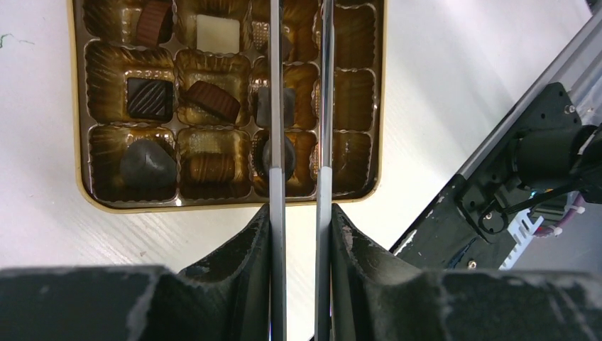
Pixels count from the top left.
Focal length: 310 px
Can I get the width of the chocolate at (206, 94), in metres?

About 0.018 m, judging by the image.

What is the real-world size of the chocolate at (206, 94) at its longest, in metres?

Maybe 0.035 m.

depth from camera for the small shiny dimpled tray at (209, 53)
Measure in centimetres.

The camera is 20.0 cm from the small shiny dimpled tray at (209, 53).

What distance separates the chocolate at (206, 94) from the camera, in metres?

Its depth is about 0.201 m.

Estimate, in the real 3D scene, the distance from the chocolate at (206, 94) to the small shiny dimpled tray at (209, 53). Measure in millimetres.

My estimate is 26 mm.

